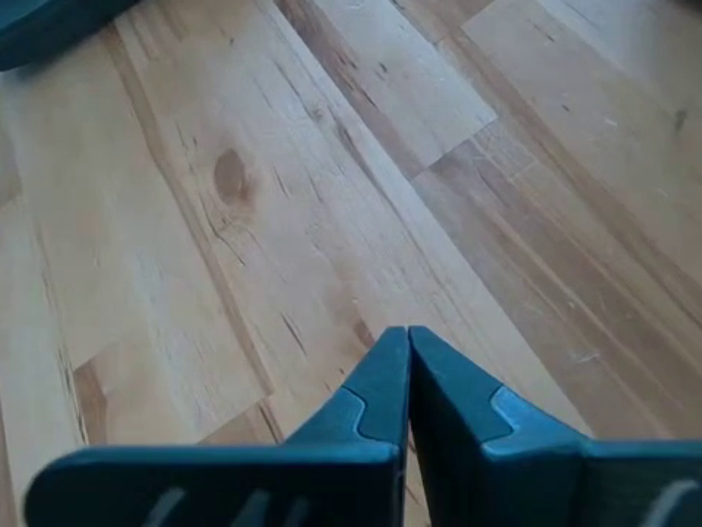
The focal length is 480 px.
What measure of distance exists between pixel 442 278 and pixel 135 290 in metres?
0.144

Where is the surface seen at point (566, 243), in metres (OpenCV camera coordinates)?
(0.074, -0.007, 0.161)

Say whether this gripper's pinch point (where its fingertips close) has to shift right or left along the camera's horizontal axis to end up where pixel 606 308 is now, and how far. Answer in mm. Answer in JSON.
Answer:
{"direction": "right", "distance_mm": 68}

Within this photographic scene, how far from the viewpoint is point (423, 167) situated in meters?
0.190

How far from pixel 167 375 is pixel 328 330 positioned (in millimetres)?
75

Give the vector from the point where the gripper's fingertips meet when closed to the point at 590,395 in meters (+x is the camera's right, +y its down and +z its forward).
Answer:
(0.060, 0.022, 0.035)

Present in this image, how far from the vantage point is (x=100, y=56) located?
0.296 m

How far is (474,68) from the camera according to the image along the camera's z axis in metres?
0.197

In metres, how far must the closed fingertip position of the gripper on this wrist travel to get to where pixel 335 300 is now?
0.080

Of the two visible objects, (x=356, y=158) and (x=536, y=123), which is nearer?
(x=536, y=123)

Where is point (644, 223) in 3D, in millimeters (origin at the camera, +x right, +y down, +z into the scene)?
(97, -13, 154)

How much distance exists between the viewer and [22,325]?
244 mm

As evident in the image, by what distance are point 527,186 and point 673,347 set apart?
7.1cm

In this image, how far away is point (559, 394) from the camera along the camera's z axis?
14.7 centimetres

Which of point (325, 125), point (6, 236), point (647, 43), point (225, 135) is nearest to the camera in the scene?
point (647, 43)

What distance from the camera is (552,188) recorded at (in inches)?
6.64

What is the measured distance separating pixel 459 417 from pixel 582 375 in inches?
3.98

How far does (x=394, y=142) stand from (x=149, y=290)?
0.130 metres

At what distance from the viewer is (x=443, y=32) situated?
20.8cm

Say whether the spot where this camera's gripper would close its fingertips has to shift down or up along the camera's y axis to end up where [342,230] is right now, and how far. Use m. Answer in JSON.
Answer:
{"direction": "up", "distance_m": 0.032}

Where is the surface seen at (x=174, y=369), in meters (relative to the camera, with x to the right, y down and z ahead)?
(-0.075, 0.045, 0.203)

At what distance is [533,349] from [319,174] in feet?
0.370

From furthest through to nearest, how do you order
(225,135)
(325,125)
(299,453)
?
(225,135) → (325,125) → (299,453)

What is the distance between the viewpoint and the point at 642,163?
0.160 metres

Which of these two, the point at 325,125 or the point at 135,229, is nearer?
the point at 325,125

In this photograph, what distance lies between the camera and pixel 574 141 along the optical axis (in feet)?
0.562

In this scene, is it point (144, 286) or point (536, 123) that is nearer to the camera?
point (536, 123)
